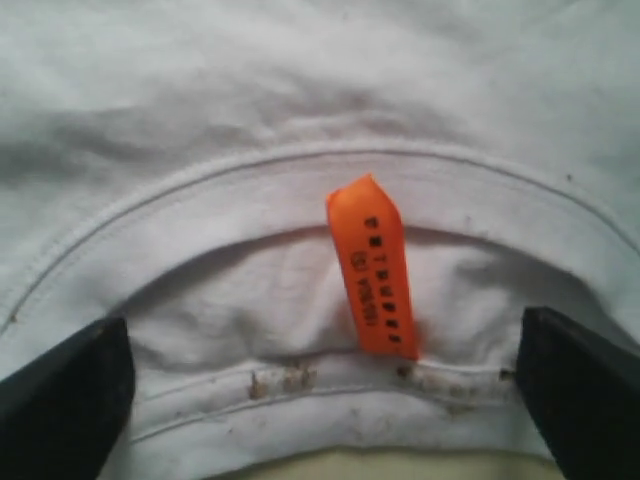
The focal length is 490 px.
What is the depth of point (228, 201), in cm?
11.6
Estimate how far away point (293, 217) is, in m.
0.118
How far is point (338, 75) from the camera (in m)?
0.115
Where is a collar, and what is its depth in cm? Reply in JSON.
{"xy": [301, 380], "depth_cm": 12.4}
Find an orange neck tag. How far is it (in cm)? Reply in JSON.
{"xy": [375, 271], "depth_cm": 10.4}
